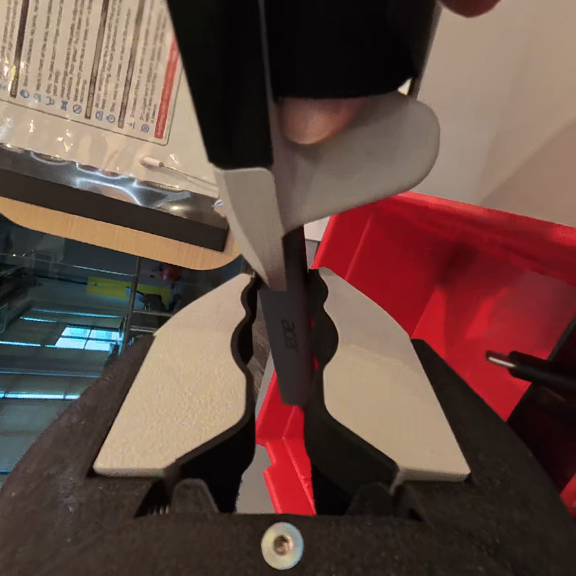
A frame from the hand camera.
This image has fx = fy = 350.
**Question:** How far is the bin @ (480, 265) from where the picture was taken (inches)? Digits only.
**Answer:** 9

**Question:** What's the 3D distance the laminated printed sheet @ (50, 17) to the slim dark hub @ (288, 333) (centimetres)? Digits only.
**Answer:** 32

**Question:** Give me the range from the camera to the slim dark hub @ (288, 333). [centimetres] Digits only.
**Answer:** 15

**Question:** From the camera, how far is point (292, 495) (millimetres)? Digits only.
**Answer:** 237

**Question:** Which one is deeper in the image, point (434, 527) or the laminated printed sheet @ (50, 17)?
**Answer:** laminated printed sheet @ (50, 17)

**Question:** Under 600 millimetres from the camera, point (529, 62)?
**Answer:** Yep

